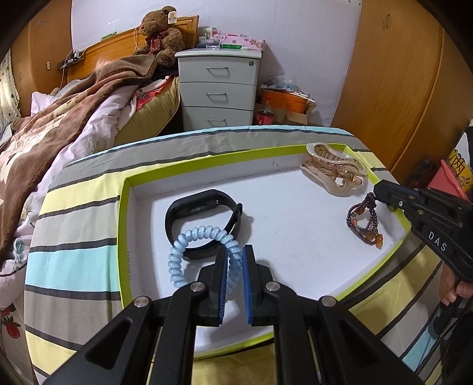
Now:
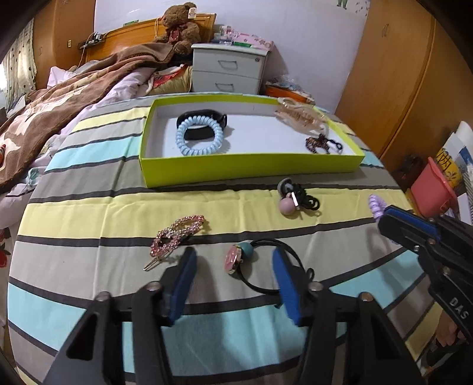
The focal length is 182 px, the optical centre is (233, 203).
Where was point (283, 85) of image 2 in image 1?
[280, 87]
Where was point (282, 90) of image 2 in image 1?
[279, 92]
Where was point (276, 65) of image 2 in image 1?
[270, 66]
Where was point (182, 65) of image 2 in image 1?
[167, 77]
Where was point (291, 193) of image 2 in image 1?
hidden
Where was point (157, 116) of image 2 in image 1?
[135, 198]
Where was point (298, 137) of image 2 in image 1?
[336, 207]
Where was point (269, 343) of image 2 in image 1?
out of view
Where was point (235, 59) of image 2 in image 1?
[226, 65]
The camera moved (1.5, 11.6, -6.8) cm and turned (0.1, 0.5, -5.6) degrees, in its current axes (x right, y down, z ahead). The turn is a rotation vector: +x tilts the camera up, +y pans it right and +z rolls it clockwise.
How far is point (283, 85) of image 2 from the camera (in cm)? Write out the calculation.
Match in image 1: (280, 87)
Lens distortion: too large to triangulate
Estimated depth ≈ 105.2 cm
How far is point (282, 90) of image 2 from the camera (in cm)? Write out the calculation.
Match in image 1: (279, 92)
Lens distortion: too large to triangulate
Estimated depth ≈ 100.7 cm
